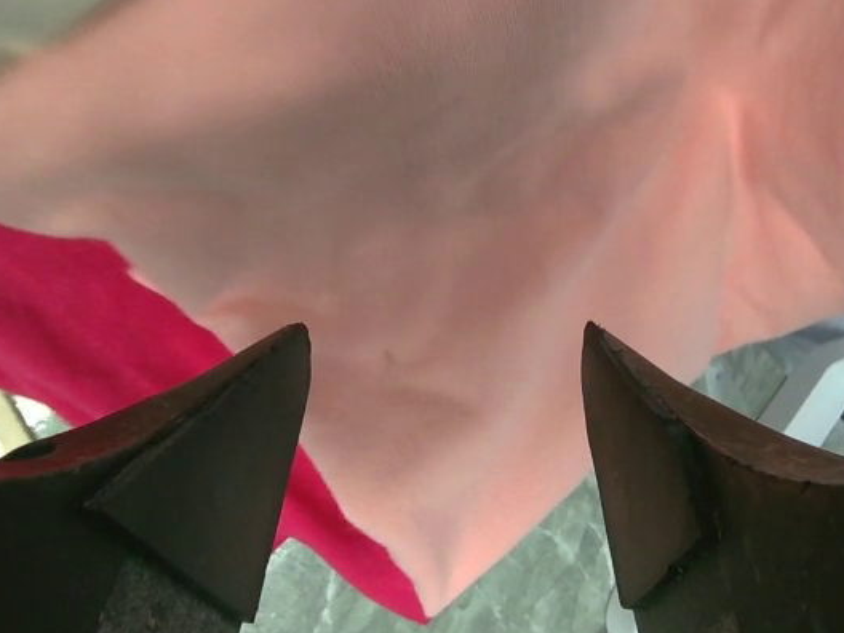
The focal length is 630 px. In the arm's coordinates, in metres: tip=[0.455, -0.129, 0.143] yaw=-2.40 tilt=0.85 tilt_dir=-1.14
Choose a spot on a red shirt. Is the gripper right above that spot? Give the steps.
Red shirt: pixel (37, 307)
Where the gripper would land: (413, 321)
Gap right in the picture ≈ -0.092 m
Gap up in the picture ≈ 0.007 m
Picture right, in the arm's axes = (cos(yaw), sin(yaw)) = (cos(-2.40), sin(-2.40)) = (-0.737, -0.675)
Picture up, in the arm's axes = (-sin(yaw), cos(yaw)) = (0.675, -0.737)
Move = gap right × picture right + gap up × picture up = -0.092 × (-0.737, -0.675) + 0.007 × (0.675, -0.737) = (0.073, 0.057) m
New position = tip + move = (0.455, -0.129) + (0.073, 0.057) = (0.528, -0.072) m
Distance to move = √(0.073² + 0.057²) = 0.093 m
Lined up (within 0.02 m)? 0.093 ≥ 0.02, so no
